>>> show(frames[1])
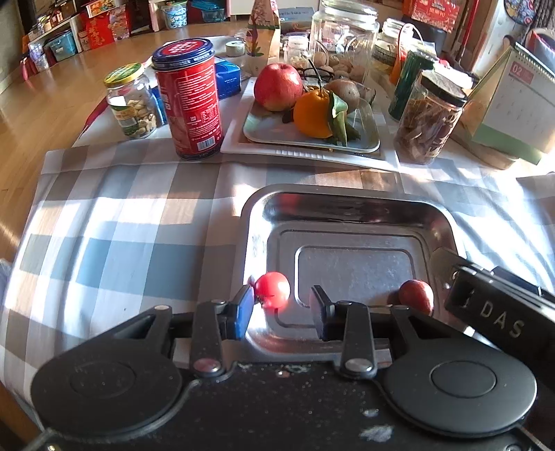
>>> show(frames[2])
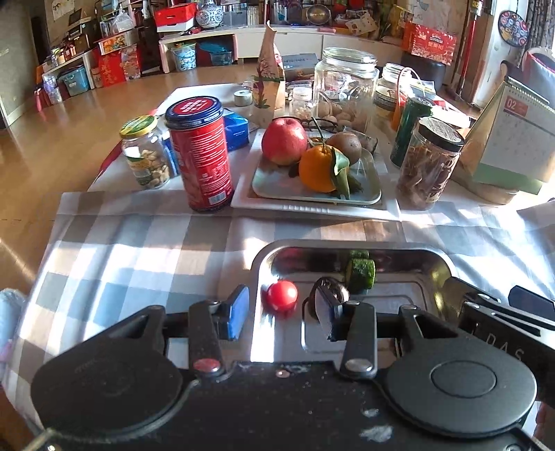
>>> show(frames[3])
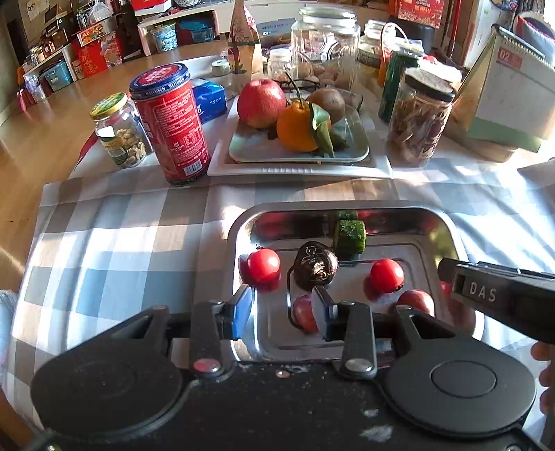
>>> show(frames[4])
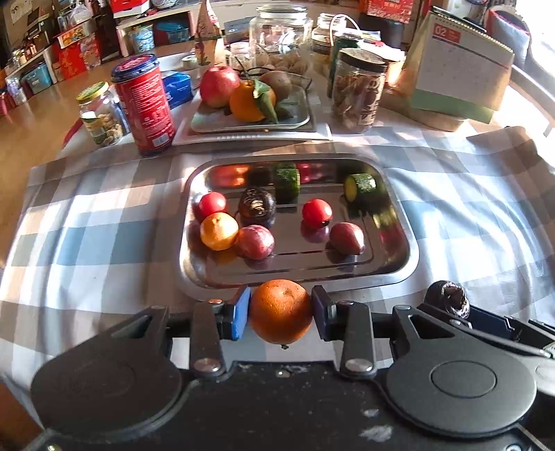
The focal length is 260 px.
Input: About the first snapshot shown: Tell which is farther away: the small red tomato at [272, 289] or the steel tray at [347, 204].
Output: the steel tray
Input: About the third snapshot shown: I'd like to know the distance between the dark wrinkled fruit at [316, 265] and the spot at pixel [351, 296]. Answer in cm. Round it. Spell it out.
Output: five centimetres
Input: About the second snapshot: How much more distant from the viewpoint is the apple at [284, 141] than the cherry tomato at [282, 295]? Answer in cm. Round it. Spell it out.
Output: ten centimetres
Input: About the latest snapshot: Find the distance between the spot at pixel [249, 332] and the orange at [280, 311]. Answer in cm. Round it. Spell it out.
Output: twelve centimetres
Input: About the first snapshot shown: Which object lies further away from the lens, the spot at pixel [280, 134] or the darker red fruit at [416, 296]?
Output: the spot at pixel [280, 134]
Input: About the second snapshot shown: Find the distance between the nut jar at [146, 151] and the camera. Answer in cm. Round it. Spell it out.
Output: thirty-five centimetres
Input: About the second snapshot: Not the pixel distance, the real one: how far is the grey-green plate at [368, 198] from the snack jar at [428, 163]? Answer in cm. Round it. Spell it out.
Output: eleven centimetres
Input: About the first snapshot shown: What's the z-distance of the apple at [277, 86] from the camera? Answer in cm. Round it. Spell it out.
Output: thirty-two centimetres
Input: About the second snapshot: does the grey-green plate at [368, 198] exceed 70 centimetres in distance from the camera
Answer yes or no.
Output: no
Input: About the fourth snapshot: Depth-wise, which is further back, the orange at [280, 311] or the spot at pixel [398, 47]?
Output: the spot at pixel [398, 47]
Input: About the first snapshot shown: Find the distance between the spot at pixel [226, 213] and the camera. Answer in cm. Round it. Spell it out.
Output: twenty-nine centimetres
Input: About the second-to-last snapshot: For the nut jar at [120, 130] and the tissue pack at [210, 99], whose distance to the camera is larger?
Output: the tissue pack
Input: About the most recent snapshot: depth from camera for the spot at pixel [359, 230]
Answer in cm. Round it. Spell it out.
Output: twenty-six centimetres
